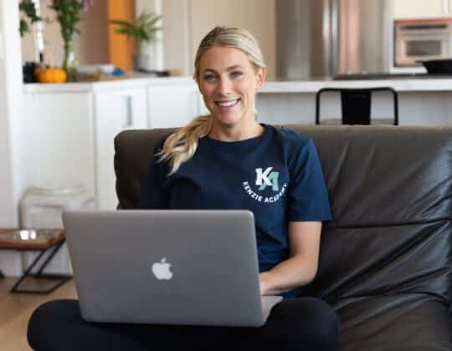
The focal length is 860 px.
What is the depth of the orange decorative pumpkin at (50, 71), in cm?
472.3
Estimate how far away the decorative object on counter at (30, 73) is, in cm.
480.1
